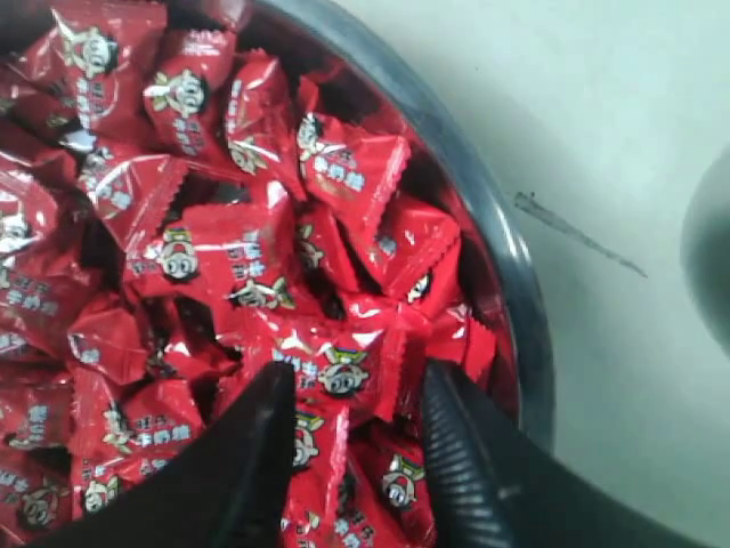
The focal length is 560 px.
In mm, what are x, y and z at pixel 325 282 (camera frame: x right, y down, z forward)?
(-11, 9, 160)

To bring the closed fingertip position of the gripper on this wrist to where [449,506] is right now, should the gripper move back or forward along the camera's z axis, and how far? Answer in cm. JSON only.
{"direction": "back", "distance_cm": 2.5}

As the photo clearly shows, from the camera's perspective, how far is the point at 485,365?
14.7cm

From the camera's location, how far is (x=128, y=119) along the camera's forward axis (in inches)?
6.10

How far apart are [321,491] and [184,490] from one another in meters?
0.09

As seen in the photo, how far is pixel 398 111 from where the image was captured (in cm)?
12.6

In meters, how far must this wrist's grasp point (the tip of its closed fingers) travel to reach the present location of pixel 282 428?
0.03

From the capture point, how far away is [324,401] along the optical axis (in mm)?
150

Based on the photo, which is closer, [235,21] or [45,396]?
[235,21]

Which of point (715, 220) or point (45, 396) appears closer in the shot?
point (715, 220)

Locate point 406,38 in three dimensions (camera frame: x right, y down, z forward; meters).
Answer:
(0.012, -0.059, 0.157)

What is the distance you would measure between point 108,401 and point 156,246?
4.7 centimetres

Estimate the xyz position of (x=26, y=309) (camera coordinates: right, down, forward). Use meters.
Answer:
(-0.099, 0.018, 0.167)

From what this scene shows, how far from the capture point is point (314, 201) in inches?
6.07

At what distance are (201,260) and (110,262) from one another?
0.132 ft

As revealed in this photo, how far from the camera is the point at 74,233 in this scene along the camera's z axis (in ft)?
0.53

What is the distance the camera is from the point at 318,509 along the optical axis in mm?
149

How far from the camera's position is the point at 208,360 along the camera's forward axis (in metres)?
0.17

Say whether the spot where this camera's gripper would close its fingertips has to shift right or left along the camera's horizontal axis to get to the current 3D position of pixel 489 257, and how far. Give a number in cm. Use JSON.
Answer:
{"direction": "right", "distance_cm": 2.9}

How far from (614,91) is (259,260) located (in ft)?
0.34

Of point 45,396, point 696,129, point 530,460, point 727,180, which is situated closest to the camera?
point 530,460

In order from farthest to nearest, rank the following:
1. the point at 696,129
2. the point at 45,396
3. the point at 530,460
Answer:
1. the point at 45,396
2. the point at 696,129
3. the point at 530,460

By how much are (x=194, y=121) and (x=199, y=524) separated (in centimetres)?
11.6

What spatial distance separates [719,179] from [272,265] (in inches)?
4.28

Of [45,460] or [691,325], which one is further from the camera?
[45,460]

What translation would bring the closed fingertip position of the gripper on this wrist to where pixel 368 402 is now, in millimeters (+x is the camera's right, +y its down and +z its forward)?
(2, 9, 31)

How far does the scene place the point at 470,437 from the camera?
0.09m
